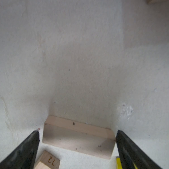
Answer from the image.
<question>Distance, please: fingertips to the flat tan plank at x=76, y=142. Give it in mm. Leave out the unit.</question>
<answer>8</answer>
